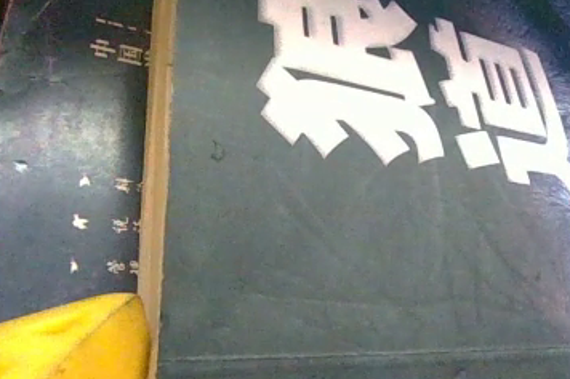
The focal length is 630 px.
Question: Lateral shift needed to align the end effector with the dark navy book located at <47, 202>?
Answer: Left: 5.5 cm.

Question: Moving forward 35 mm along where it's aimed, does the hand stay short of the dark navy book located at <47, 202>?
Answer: No.

